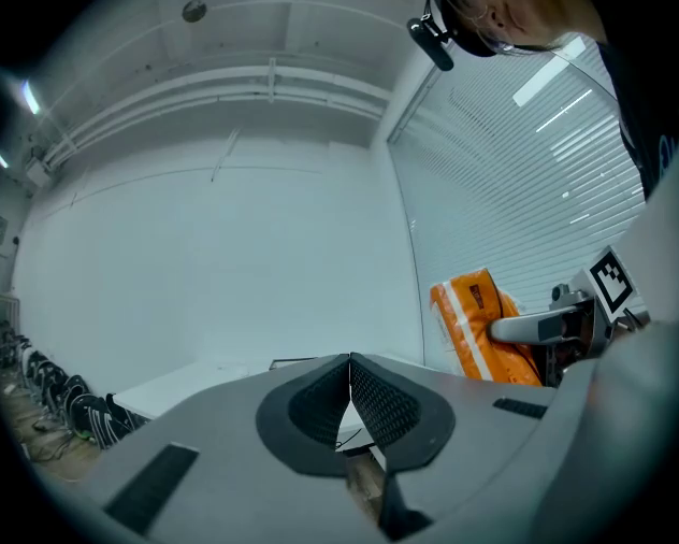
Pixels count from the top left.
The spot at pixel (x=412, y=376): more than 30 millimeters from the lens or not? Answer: yep
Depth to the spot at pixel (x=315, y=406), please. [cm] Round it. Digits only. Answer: 7
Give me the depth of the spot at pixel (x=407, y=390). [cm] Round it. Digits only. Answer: 6
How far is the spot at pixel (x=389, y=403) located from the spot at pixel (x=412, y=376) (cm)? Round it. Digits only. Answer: 2
